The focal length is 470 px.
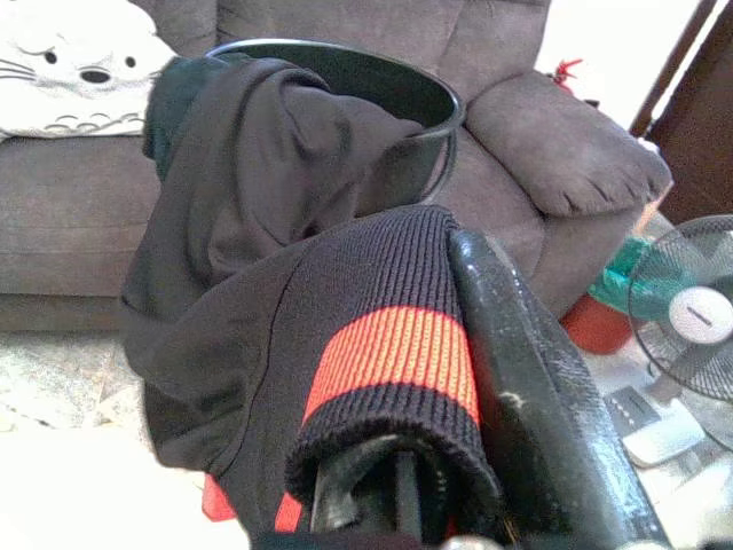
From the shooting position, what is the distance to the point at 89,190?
0.790 metres

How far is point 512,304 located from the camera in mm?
66

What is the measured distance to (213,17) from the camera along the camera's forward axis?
3.551 feet

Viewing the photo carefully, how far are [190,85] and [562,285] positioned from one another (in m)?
0.966

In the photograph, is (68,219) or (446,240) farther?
(68,219)

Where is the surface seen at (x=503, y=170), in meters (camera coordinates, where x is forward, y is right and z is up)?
(1.082, 0.316, 0.234)

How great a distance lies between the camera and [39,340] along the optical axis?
102.7 centimetres

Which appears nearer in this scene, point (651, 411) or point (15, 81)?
point (15, 81)

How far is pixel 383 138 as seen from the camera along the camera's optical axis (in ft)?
1.279

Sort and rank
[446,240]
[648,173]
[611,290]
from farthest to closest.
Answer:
[611,290]
[648,173]
[446,240]

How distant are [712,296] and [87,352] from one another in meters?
1.264

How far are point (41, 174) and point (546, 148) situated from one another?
96.1 cm

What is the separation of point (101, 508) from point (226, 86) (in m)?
0.783

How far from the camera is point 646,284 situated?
1016 millimetres

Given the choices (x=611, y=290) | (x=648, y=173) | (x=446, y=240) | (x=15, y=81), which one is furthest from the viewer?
(x=611, y=290)

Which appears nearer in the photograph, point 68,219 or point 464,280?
point 464,280

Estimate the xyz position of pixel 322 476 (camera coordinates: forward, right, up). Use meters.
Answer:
(0.059, -0.006, -0.026)

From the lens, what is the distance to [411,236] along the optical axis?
0.267 ft

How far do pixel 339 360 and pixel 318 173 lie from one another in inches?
13.08

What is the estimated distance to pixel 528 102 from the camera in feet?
3.726

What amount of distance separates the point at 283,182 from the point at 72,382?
867mm

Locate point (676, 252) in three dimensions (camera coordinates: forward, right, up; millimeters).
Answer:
(971, 648, 38)

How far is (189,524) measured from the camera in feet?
2.605
